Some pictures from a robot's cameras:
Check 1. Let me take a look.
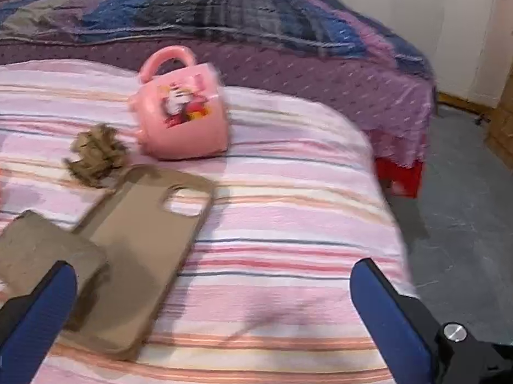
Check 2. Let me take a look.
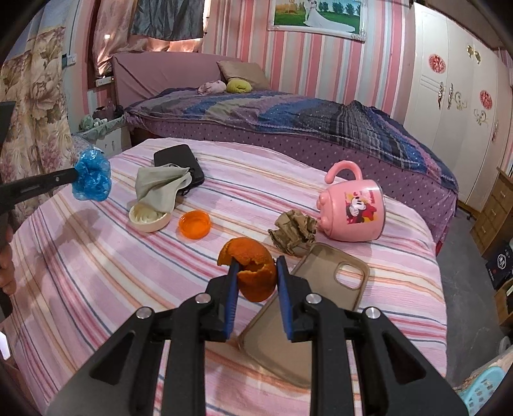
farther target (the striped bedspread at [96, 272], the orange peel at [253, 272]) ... The striped bedspread.
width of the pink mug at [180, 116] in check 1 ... 2.8 inches.
